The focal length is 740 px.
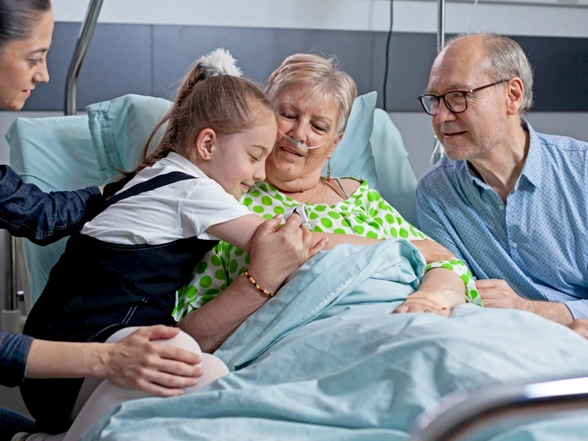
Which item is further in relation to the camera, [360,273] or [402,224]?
[402,224]

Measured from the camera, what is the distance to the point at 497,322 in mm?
1329

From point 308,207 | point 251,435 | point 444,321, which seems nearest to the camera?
point 251,435

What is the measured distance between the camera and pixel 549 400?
65cm

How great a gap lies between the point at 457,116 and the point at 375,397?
43.8 inches

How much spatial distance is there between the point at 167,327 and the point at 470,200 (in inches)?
43.7

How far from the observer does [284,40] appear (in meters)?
2.98

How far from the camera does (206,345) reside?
161cm

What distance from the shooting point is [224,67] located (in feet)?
5.90

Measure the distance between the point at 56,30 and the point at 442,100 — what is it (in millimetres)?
1474

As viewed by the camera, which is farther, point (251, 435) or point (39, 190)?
point (39, 190)

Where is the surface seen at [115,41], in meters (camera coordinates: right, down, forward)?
(-0.67, -0.67, 2.78)

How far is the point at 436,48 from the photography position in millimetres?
3117

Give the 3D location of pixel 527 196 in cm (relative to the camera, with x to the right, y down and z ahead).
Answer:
(64, -6, 204)

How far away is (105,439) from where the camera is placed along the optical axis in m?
1.17

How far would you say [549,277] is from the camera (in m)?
2.04

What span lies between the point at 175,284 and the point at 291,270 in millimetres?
253

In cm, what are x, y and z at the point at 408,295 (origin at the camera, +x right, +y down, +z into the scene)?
(25, 16, 164)

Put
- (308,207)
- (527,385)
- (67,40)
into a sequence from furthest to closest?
(67,40) > (308,207) > (527,385)

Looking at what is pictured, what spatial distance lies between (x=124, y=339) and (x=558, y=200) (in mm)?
1278

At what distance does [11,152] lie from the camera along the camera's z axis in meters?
2.16

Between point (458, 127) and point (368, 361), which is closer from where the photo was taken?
point (368, 361)

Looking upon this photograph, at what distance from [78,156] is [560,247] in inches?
54.6
